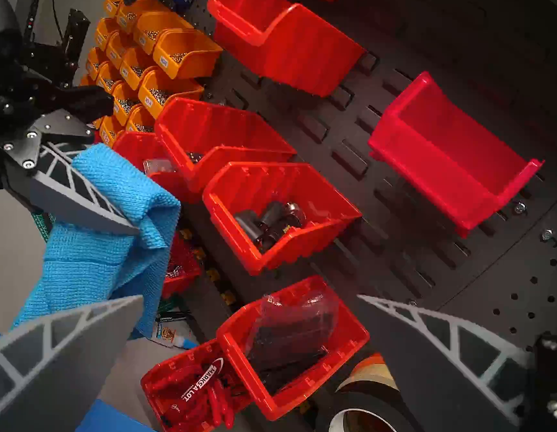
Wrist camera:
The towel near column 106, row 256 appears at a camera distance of 17.3 centimeters.
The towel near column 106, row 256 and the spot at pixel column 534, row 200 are 36.5 centimeters apart.
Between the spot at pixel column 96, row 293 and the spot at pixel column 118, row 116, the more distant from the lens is the spot at pixel column 118, row 116.
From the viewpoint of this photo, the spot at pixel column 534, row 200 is 28.2 centimeters away.
